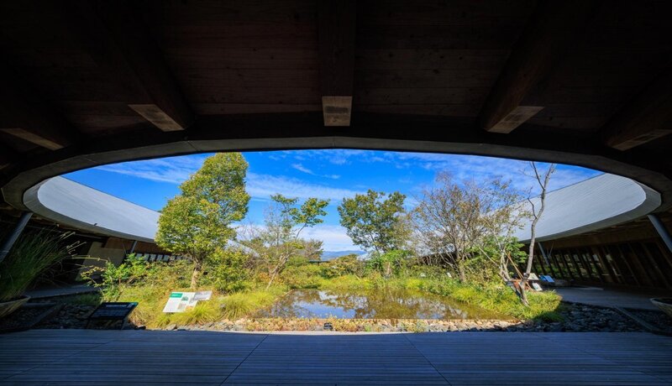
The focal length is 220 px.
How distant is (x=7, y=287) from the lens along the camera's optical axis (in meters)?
3.27

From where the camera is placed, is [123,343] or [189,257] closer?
[123,343]

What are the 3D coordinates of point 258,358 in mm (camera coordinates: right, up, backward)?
(-662, -1414, -1877)

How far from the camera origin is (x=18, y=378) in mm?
1552

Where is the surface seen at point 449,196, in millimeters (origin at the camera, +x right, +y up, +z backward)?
(4623, -154, -8945)

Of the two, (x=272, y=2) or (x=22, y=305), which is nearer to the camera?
(x=272, y=2)

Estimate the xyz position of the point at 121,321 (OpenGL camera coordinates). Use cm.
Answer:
(-363, -218, -373)

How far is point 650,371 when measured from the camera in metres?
1.76

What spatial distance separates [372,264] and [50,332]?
39.5 ft

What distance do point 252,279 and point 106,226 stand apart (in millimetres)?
5424

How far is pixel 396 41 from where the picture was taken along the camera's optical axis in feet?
4.11

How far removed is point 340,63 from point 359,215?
50.3ft

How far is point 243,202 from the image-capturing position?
9.70 metres

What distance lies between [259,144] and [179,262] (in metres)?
8.56

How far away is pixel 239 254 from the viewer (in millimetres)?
8266

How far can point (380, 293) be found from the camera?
9281 millimetres

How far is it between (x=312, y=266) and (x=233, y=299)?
9097 millimetres

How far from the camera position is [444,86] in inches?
59.1

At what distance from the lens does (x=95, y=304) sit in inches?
210

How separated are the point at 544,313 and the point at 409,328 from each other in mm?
3012

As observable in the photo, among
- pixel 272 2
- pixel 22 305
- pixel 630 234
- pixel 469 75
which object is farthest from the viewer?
pixel 630 234

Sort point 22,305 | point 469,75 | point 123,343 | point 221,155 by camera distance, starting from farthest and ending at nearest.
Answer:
1. point 221,155
2. point 22,305
3. point 123,343
4. point 469,75
